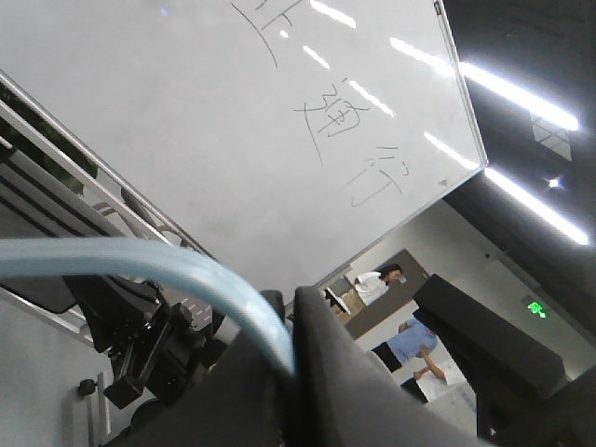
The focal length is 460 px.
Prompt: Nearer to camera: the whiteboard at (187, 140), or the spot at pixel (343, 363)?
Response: the spot at pixel (343, 363)

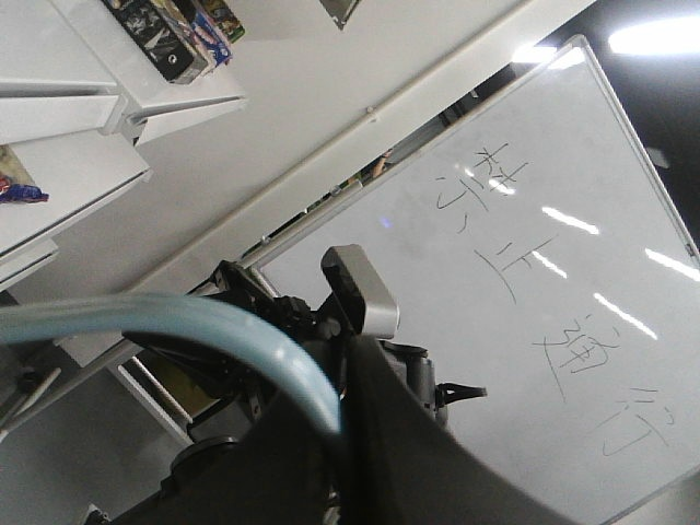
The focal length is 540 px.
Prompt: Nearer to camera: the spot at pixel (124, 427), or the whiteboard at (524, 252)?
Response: the whiteboard at (524, 252)

